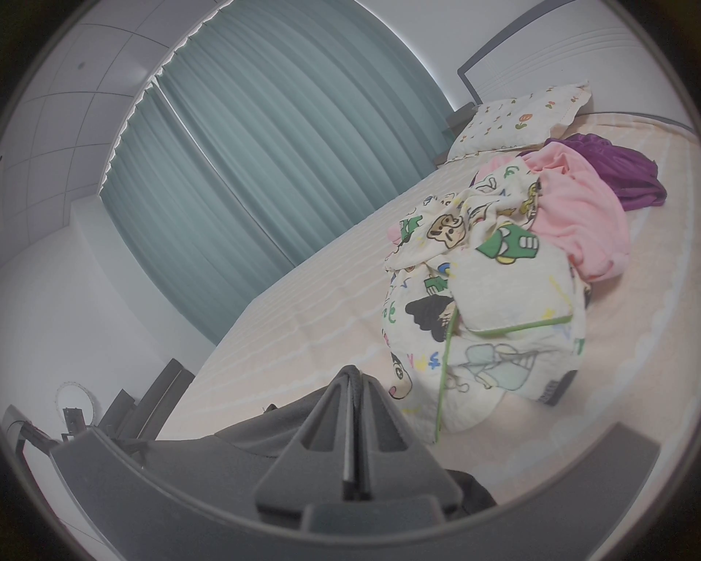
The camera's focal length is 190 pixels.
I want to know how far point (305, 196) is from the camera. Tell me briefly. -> Looking through the camera, point (305, 196) is about 125.4 cm away.
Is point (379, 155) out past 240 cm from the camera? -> No.
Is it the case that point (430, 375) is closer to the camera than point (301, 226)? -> Yes.
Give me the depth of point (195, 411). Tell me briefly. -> Seen from the camera, point (195, 411) lies at a depth of 38.7 cm.
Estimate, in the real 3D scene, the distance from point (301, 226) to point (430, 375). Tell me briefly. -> A straight line from point (301, 226) to point (430, 375) would be 138.3 cm long.
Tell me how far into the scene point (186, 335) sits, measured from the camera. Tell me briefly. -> The range from the camera to point (186, 335) is 172.2 cm.
